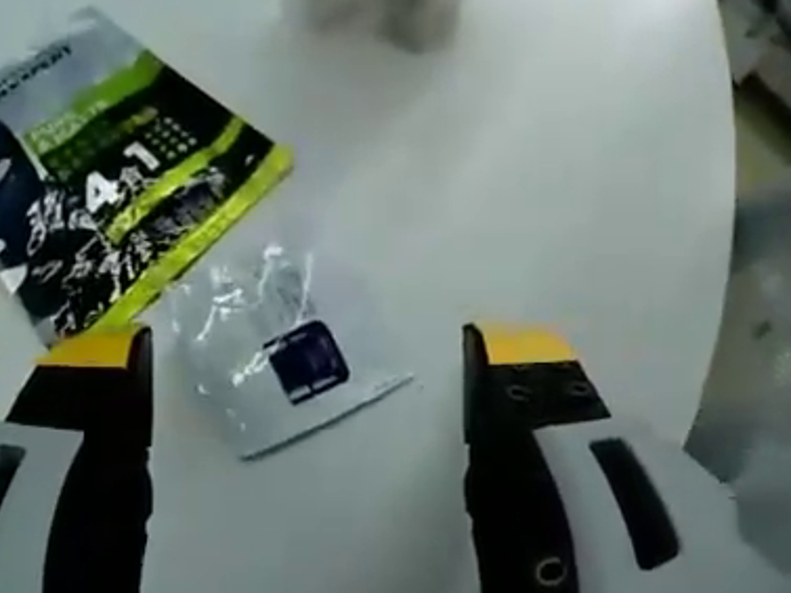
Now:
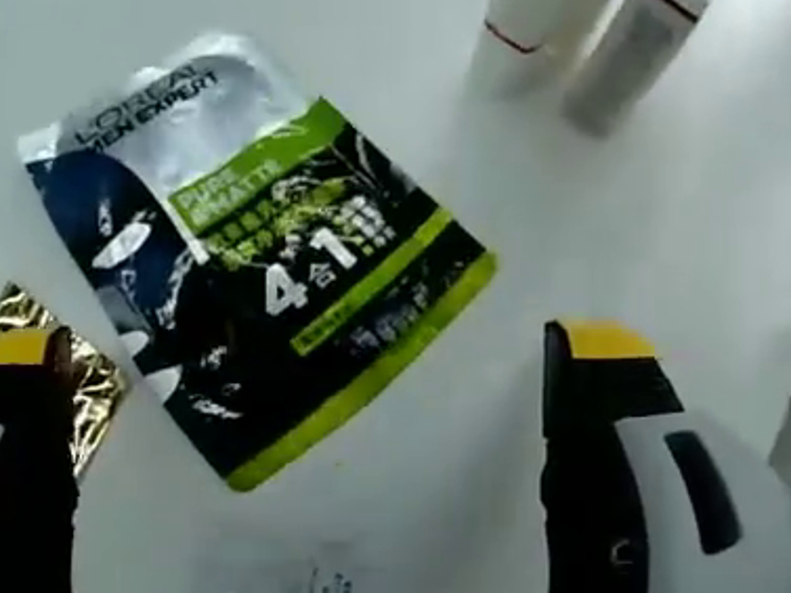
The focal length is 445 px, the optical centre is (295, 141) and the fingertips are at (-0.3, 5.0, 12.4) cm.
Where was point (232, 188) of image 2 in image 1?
[71, 123]
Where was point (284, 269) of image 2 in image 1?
[101, 174]
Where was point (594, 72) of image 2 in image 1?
out of view
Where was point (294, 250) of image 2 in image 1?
[110, 159]
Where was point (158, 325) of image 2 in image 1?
[13, 232]
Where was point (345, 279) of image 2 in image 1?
[149, 178]
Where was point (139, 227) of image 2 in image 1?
[4, 162]
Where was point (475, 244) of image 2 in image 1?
[265, 140]
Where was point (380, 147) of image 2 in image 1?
[191, 79]
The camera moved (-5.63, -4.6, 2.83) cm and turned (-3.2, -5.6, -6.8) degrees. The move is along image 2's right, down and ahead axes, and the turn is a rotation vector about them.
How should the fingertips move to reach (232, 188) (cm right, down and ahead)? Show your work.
In image 1: (71, 123)
Lens distortion: noticeable, but triangulation still works here
With the camera's turn undone = (71, 123) rotated by (3.2, 5.6, 6.8) degrees = (127, 76)
Shift in y = 76 − 188 = -112 px
Pixels from centre = 76 − 141 = -65 px
Depth = (focal length × move down − pixels from centre × move ahead) / shift = (445 × (-4.6) − (-65) × 2.83) / (-112) = (-2047 − (-183.95)) / (-112) = -1863.05 / (-112) = 16.6 cm
Right of the camera = (x − centre x) × depth / focal length = (232 − 295) × 16.6 / 445 = -2.4 cm
Down from the camera = (y − centre y) × depth / focal length = (188 − 141) × 16.6 / 445 = 1.8 cm
Offset = (right, down, depth) − fingertips = (-2.4, 1.8, 16.6) − (-0.3, 5.0, 12.4) = (-2.1, -3.2, 4.2) cm
Would closing now pinch that exact spot? no
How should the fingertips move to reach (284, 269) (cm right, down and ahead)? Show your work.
In image 1: (101, 174)
Lens distortion: small
With the camera's turn undone = (101, 174) rotated by (3.2, 5.6, 6.8) degrees = (150, 129)
Shift in y = 129 − 269 = -140 px
Pixels from centre = 129 − 141 = -12 px
Depth = (focal length × move down − pixels from centre × move ahead) / shift = (445 × (-4.6) − (-12) × 2.83) / (-140) = (-2047 − (-33.96)) / (-140) = -2013.04 / (-140) = 14.4 cm
Right of the camera ≈ -0.4 cm
Down from the camera ≈ 4.3 cm
Offset = (right, down, depth) − fingertips = (-0.4, 4.3, 14.4) − (-0.3, 5.0, 12.4) = (-0.1, -0.7, 2.0) cm
Would closing now pinch that exact spot? no
